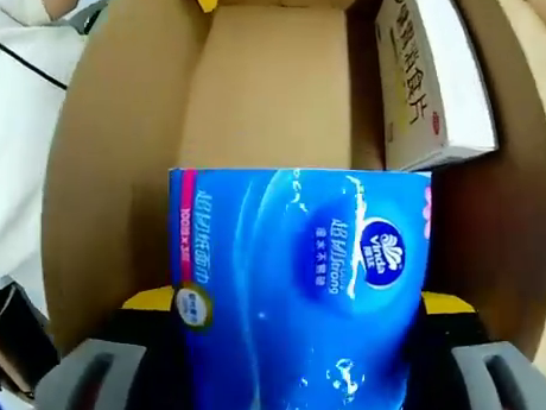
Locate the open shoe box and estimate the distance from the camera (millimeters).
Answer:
(116, 187), 86 millimeters

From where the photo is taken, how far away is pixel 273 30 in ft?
0.460

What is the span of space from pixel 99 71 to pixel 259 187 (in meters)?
0.070

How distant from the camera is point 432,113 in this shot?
0.255 feet

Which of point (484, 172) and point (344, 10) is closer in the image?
point (484, 172)

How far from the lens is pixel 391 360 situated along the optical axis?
73 mm

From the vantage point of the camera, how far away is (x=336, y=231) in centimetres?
7.3

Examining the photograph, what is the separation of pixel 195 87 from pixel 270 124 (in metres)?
0.056

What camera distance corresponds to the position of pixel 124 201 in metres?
0.092

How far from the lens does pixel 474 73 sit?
6.9cm

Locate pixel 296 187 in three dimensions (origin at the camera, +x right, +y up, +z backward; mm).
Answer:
(7, 5, -75)

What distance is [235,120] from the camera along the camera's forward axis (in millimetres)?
138

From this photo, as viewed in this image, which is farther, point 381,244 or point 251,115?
point 251,115

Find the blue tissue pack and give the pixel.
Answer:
(300, 300)

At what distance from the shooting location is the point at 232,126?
0.451ft

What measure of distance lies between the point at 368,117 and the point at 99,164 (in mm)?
141

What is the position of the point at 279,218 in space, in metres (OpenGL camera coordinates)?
(0.002, -0.004, -0.075)

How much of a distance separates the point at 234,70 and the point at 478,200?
0.501 ft

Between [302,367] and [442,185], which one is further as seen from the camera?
[442,185]
